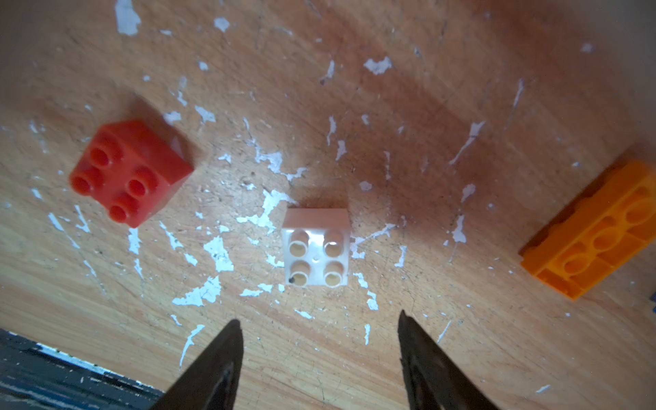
Q: If a person has spotted the red brick at column 129, row 172, is looking rightward in the picture the right advice for finding the white brick at column 316, row 248? Answer in JSON.
A: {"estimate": "yes"}
Q: If the robot's rightward approach in the camera view was meant to end in line with the red brick at column 129, row 172, which error did it make, stopped short or overshot? Answer in JSON.
A: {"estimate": "overshot"}
Q: If rows were numbered upward starting from the bottom edge, which of the red brick at column 129, row 172 or the white brick at column 316, row 248 would be in a lower-numbered row? Answer in JSON.
A: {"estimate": "the white brick"}
